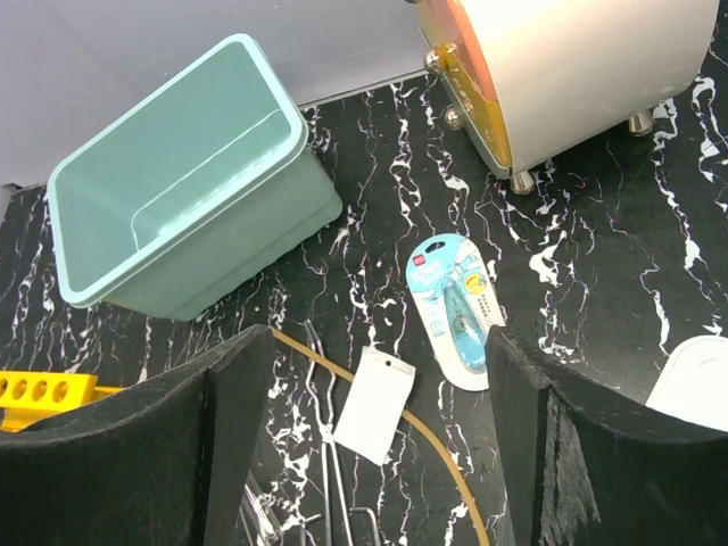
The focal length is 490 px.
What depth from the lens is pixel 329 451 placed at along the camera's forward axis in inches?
18.80

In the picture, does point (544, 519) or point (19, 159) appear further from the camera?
point (19, 159)

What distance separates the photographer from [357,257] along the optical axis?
1.813 feet

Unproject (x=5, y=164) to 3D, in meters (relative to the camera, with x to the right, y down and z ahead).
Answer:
(-0.603, -0.183, 0.876)

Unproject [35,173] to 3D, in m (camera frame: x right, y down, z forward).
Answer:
(-0.569, -0.173, 0.900)

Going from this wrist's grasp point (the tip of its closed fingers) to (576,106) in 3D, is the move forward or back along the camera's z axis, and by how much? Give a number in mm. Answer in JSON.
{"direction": "forward", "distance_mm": 211}

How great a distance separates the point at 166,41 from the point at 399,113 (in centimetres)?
30.4

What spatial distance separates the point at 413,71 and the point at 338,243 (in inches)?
10.06

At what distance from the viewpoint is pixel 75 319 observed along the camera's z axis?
0.70 meters

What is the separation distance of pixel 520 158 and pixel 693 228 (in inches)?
6.86

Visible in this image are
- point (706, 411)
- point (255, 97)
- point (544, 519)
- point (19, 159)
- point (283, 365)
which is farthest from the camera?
point (19, 159)

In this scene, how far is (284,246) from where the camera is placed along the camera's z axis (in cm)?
57.5

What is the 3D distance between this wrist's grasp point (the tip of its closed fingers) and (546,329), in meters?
0.33

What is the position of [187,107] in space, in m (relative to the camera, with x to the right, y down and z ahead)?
(-0.206, -0.194, 0.595)

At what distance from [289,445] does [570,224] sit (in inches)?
13.87

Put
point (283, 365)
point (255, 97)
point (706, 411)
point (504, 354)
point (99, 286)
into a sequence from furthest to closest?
point (255, 97) → point (283, 365) → point (99, 286) → point (706, 411) → point (504, 354)

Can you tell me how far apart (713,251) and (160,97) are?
1.926 feet

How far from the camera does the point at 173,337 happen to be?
617 mm

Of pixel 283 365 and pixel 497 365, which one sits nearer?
pixel 497 365

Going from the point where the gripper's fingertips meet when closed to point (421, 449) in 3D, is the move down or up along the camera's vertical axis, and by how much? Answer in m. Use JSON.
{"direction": "down", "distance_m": 0.141}

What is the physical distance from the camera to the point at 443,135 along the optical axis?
1.875 feet

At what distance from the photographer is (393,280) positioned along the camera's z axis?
0.52 meters

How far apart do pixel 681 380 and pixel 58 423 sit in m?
0.42

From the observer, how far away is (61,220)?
1.818ft

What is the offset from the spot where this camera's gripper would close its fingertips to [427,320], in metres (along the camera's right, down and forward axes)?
(0.059, 0.028, 0.336)

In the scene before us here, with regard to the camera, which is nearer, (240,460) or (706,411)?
(240,460)

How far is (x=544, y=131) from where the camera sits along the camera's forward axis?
375 mm
